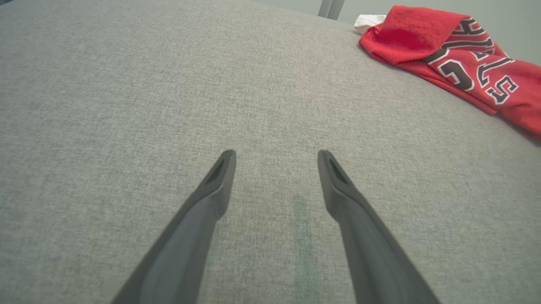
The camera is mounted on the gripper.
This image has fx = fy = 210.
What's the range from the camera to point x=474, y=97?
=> Looks like 23 cm.
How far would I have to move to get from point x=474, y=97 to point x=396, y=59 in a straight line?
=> Straight line: 10 cm.
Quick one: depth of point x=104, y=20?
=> Maybe 21 cm.
